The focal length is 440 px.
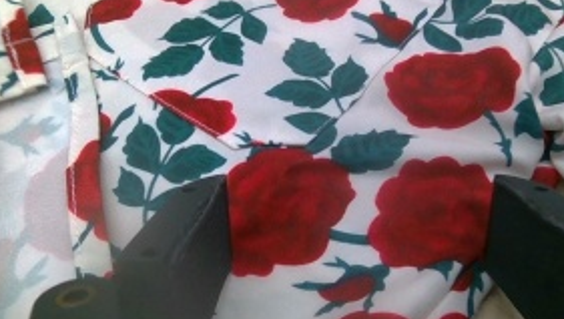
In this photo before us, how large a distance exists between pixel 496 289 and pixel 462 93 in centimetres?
5.3

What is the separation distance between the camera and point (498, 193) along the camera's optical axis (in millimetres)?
79

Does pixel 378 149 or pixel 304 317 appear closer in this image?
pixel 304 317

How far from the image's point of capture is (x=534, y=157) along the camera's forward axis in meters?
0.10

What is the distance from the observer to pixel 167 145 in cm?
12.4

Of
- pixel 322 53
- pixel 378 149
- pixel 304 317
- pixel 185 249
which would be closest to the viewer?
pixel 185 249

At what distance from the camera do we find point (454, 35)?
133 mm

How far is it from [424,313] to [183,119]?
0.271 ft

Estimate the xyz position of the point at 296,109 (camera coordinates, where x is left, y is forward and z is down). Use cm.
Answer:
(-0.4, 12.5, -1.4)

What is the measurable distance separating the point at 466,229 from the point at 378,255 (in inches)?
0.85

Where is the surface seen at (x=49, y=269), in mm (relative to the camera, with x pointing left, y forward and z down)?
(54, 106, 26)

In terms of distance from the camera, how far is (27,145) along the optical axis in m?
0.13

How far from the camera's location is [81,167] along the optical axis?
121 millimetres

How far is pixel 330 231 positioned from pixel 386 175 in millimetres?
21

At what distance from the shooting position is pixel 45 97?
13.7 centimetres

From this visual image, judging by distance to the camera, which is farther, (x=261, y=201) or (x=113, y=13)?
(x=113, y=13)

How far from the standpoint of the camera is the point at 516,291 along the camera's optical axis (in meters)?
0.07

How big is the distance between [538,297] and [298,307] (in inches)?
1.92

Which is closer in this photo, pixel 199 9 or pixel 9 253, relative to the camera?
pixel 9 253

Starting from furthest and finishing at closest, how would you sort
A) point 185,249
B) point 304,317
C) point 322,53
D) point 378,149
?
point 322,53
point 378,149
point 304,317
point 185,249

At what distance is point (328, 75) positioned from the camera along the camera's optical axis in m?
0.13

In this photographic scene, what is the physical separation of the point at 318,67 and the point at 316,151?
0.03 meters

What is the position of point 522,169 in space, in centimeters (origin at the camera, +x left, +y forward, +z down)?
(-6.0, 10.4, 0.2)
